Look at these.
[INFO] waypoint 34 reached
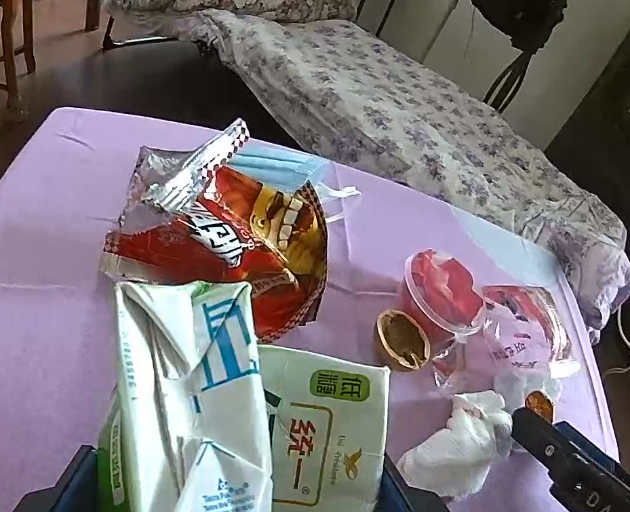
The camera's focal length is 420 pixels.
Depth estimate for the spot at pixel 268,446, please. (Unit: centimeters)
7.7
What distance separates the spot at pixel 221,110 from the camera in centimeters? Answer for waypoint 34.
128.9
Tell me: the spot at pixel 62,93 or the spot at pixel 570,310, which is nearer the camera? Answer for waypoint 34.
spot at pixel 570,310
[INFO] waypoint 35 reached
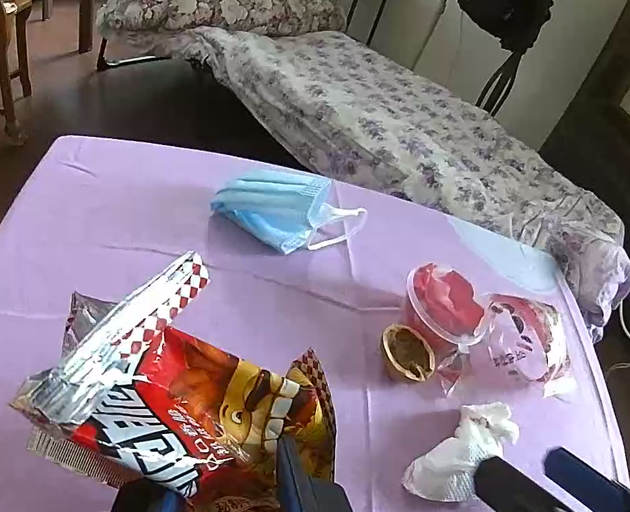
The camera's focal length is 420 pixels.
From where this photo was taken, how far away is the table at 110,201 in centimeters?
24.5
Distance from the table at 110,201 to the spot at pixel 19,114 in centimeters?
130.9
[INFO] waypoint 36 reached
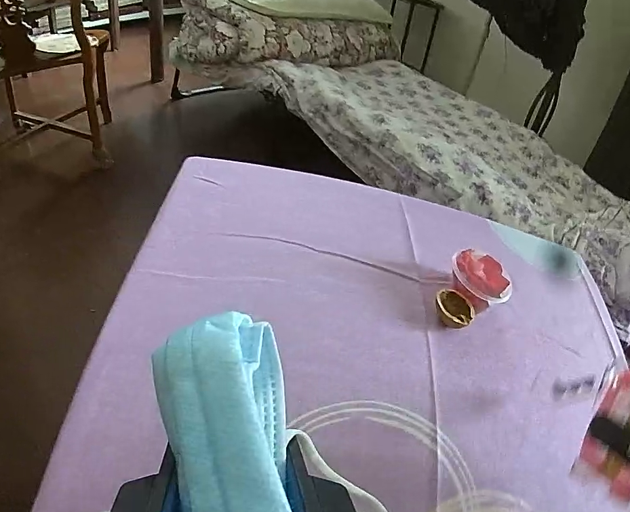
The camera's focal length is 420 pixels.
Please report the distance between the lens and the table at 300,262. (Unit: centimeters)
33.1
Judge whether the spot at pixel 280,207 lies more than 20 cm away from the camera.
yes
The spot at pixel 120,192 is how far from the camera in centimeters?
116.3
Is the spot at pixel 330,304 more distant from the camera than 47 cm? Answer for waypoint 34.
no
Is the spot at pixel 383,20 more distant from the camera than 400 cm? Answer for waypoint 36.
no
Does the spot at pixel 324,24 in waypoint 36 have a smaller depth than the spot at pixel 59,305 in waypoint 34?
no
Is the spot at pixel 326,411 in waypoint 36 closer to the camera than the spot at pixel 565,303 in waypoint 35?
yes
